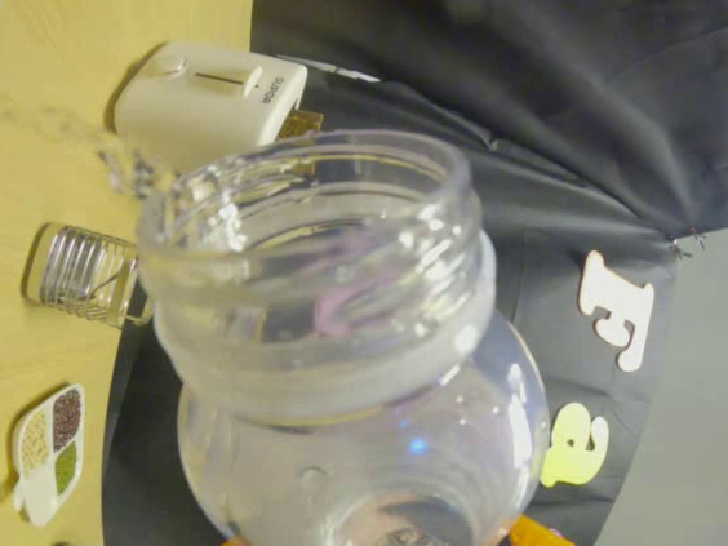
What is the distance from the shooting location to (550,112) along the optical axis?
93.2 cm

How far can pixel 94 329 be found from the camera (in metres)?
0.454

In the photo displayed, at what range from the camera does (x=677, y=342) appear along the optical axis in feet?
4.044

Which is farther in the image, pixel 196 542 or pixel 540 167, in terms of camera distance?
pixel 540 167

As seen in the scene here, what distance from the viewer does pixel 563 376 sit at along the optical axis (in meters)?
0.995

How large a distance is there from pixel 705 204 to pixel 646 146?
0.387 m

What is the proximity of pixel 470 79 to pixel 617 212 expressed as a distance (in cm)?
74.6

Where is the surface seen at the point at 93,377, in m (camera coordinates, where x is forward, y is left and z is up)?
(0.457, 0.358, -0.135)

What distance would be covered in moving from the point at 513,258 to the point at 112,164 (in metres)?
0.910

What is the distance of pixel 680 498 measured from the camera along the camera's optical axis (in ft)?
3.166

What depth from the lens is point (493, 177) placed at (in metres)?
1.070

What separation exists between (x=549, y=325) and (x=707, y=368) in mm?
754

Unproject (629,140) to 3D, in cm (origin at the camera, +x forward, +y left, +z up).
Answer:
(92.2, -67.8, 44.5)

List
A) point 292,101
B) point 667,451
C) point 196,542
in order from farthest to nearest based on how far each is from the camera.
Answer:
point 667,451 → point 196,542 → point 292,101

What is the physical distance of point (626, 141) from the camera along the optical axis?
92.9 centimetres

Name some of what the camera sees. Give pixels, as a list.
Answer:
- small white divided dish [48, 447]
- ribbed clear glass [81, 274]

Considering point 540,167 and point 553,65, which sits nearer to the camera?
point 553,65

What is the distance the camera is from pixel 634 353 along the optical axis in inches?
44.33
